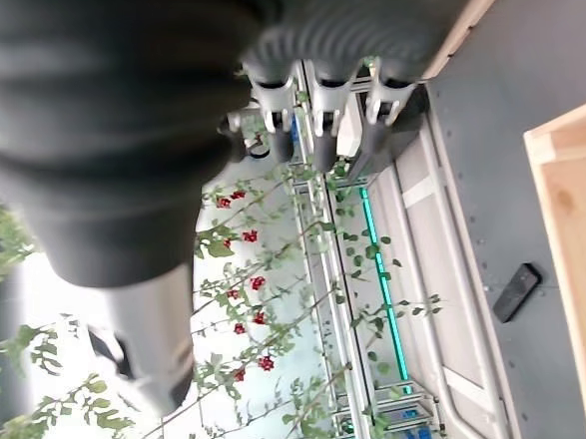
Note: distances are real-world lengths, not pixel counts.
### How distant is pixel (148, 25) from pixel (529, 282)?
around 687 millimetres

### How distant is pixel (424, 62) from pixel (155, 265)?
around 78 millimetres

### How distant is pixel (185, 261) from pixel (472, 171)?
around 711 millimetres

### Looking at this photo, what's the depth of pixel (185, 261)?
around 69 millimetres

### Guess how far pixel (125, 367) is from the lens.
around 69 millimetres

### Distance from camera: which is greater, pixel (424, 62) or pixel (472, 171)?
pixel (472, 171)

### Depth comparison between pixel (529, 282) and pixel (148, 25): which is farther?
pixel (529, 282)

